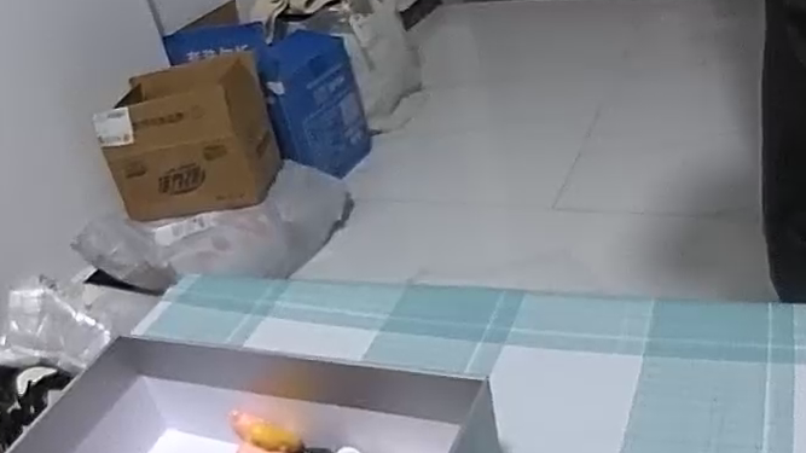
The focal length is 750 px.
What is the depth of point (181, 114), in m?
1.178
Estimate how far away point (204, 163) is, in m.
1.220
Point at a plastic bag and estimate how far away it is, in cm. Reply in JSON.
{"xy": [255, 243], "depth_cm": 120.9}
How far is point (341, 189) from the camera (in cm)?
137.3
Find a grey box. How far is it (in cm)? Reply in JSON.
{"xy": [134, 445], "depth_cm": 35.0}
